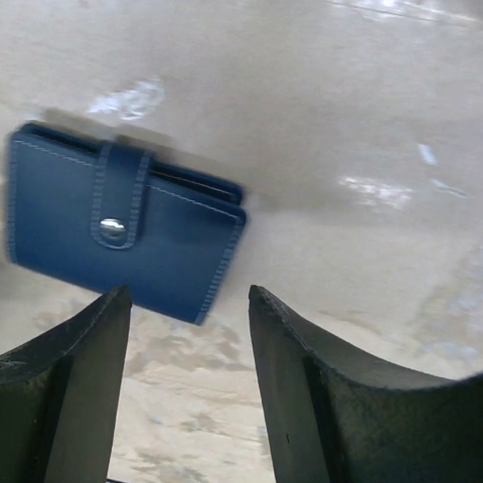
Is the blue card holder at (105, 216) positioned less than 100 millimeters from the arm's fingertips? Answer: Yes
